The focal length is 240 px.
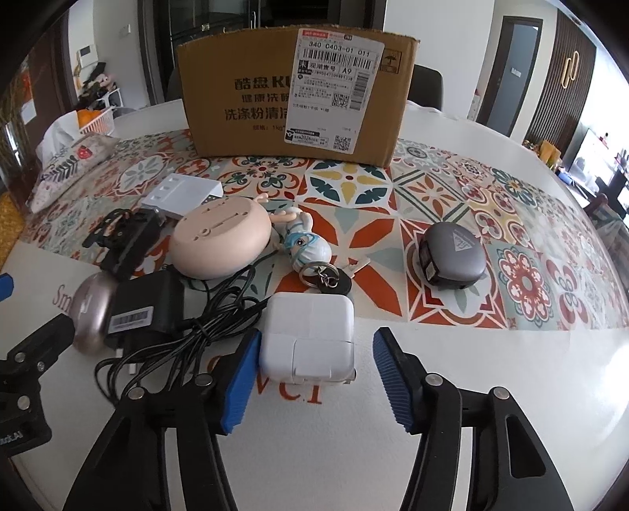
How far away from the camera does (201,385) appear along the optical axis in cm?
7.0

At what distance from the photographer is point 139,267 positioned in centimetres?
16.0

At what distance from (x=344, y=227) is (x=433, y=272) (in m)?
0.079

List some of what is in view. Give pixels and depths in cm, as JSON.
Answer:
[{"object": "grey tape measure", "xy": [450, 256], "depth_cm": 14.5}, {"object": "cardboard box", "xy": [299, 94], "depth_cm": 18.1}, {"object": "figurine keychain", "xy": [311, 246], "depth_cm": 14.4}, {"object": "white square charger", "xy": [309, 338], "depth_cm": 10.8}]

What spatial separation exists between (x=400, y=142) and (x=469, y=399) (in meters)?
0.340

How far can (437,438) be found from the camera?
49mm

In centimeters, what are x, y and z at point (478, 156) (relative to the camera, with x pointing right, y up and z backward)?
(28.3, 20.2, -32.3)

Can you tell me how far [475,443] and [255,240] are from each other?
14.3 cm

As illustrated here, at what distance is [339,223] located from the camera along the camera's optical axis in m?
0.194

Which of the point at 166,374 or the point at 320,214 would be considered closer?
the point at 166,374

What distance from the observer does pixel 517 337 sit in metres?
0.138

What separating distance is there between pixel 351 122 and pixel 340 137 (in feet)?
0.073

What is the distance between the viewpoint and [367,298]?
0.510 ft

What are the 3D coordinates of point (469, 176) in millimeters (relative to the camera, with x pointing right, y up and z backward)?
(208, 130, -268)

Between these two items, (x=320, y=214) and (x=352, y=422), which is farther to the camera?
(x=320, y=214)

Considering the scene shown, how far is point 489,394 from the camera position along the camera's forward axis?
6.2 centimetres

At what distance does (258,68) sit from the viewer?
160 mm

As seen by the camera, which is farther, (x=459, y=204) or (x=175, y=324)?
(x=459, y=204)
